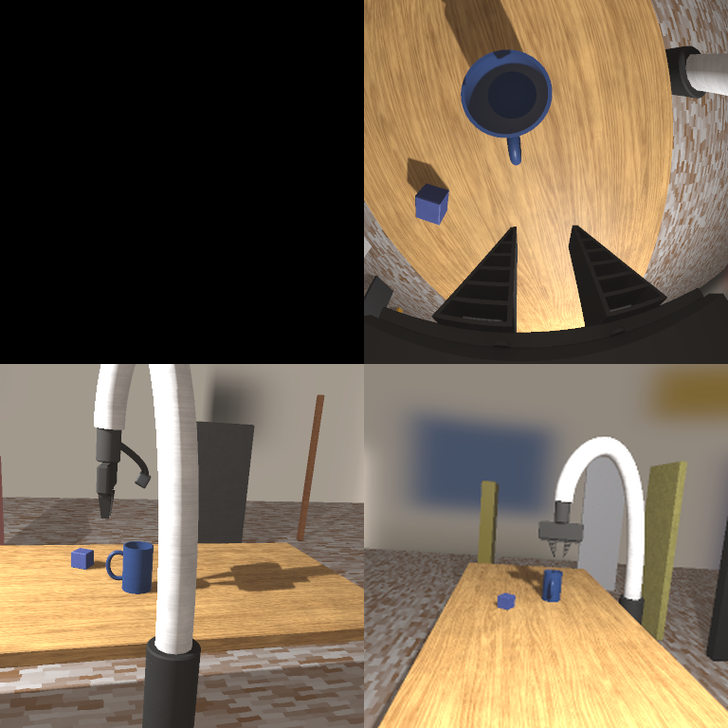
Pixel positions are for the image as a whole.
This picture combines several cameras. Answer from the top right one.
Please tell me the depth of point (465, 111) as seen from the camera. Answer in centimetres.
Somewhere near 11.6 centimetres.
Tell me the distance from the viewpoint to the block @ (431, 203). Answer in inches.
About 8.3 inches.
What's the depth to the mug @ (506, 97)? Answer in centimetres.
Maybe 20.0 centimetres.
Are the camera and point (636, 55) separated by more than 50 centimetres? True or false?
false
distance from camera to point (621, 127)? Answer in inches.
It's roughly 9.4 inches from the lens.
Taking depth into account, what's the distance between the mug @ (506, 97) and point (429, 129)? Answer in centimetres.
About 11.5 centimetres, straight-line.
